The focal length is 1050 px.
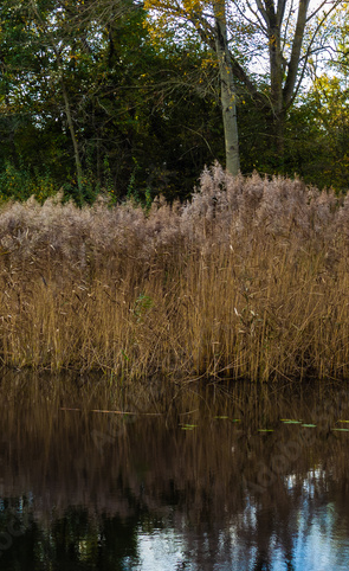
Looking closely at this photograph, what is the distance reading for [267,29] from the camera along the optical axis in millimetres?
23859

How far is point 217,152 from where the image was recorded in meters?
24.0

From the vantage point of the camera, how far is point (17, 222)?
35.9 feet

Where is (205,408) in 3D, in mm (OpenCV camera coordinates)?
(244, 969, 8377)

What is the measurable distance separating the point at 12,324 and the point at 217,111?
14312 mm

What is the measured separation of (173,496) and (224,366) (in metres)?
4.01

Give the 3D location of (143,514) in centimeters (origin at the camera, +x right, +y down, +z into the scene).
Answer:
(-15, 114, 531)

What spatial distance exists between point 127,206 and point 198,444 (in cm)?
443

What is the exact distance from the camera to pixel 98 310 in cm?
1006

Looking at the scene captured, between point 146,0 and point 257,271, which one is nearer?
point 257,271

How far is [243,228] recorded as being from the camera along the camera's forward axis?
9772mm

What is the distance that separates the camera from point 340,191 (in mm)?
24471

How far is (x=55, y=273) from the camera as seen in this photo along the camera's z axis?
405 inches

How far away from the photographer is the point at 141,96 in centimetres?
2311

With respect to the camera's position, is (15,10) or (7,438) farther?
(15,10)

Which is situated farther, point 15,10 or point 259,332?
point 15,10

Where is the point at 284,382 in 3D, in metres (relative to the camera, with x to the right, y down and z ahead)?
(1.01, 0.88, 9.67)

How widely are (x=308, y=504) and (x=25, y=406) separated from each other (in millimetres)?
3470

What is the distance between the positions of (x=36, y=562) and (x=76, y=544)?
31 cm

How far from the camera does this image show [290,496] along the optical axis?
568 cm

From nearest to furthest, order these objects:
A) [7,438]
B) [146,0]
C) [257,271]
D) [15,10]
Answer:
[7,438], [257,271], [146,0], [15,10]

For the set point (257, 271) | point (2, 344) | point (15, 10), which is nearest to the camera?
point (257, 271)

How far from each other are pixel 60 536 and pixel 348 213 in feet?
19.2
